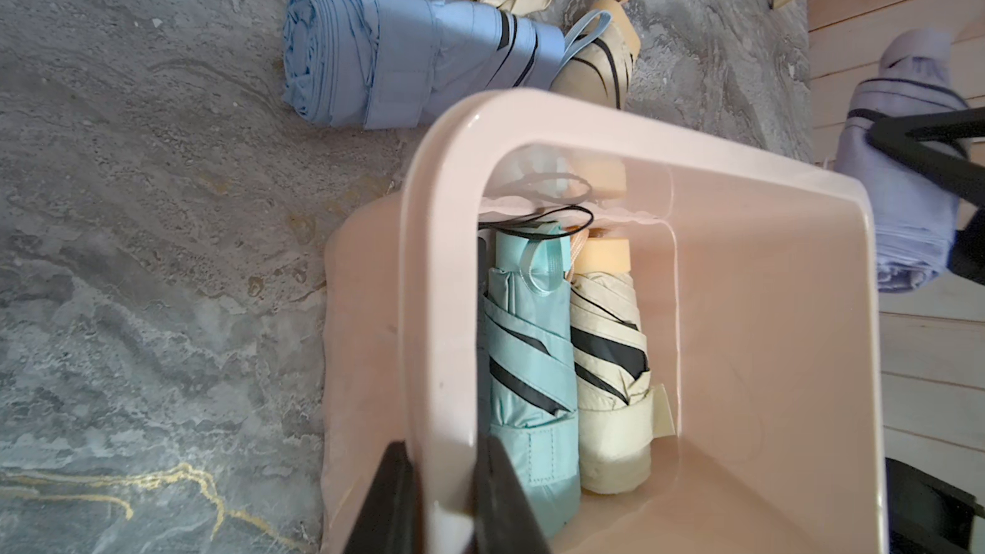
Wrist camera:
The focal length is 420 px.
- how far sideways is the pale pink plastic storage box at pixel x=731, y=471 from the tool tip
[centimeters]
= right: 17.0
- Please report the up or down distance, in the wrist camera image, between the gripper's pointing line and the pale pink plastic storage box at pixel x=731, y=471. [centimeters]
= down: 14.8
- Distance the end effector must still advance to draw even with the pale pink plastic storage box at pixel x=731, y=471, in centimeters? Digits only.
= 9.4
